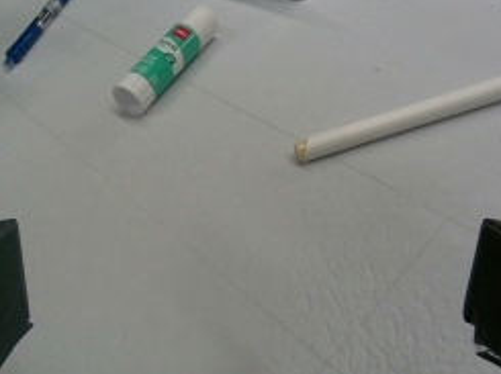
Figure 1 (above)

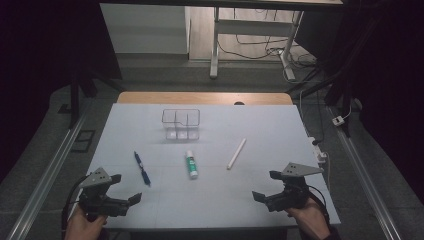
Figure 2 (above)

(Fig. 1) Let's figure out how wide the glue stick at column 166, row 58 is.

2.4cm

